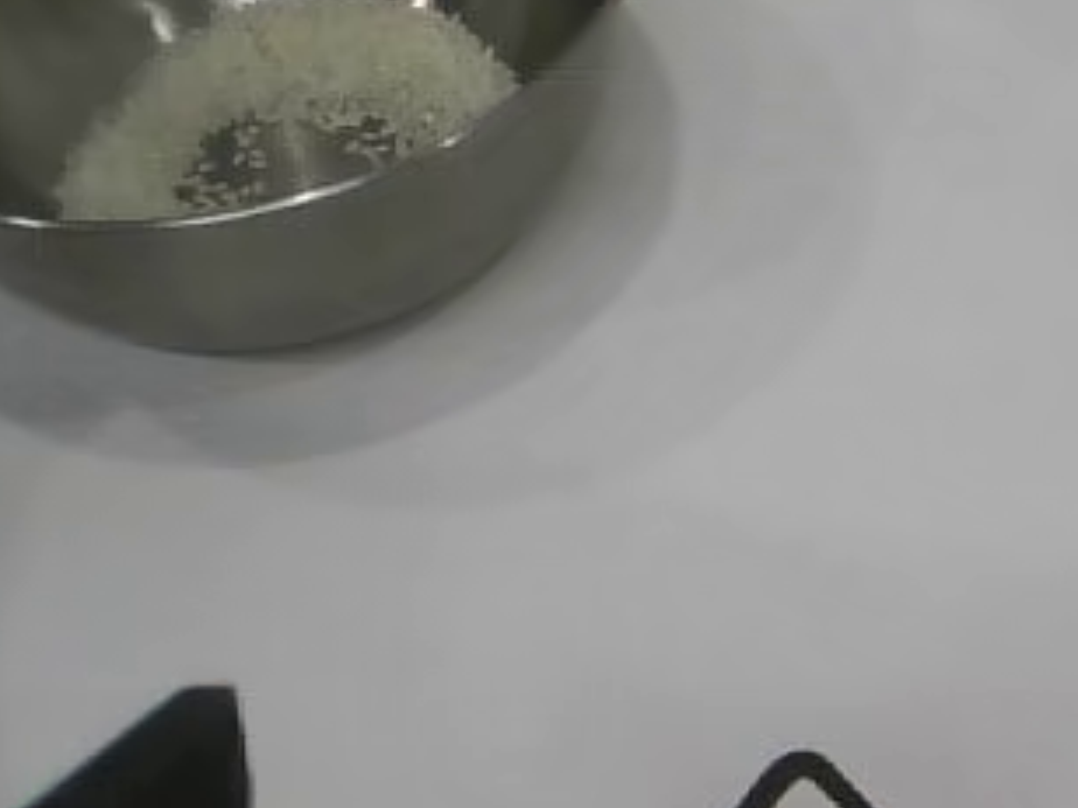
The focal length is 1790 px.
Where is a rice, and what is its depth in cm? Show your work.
Position in the image: (351, 75)
Edges: (66, 163), (474, 35)
Size in the image = sqrt((474 - 66)^2 + (163 - 35)^2) = 428 px
Real size: about 11.9 cm
Depth = focal length * real size / size in the image = 1790 * 11.9 / 428 = 49.8 cm
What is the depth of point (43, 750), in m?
0.39
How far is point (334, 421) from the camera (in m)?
0.45
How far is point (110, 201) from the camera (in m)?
0.49
